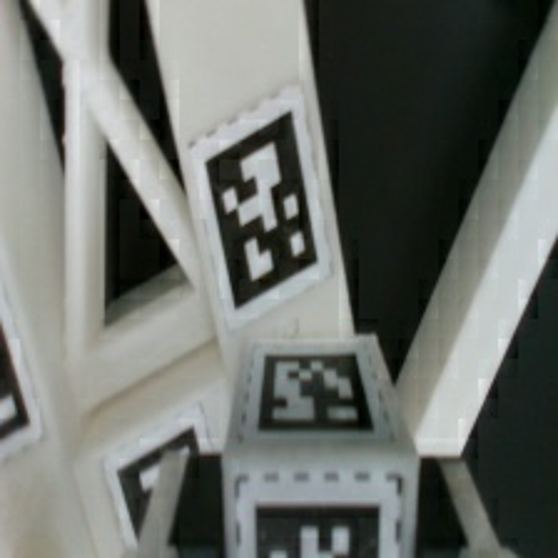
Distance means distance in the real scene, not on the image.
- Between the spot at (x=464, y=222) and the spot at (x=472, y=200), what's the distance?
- Straight line: 7 mm.
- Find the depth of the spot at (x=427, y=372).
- Close to 183 mm.
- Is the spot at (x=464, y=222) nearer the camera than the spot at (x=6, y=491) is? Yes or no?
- no
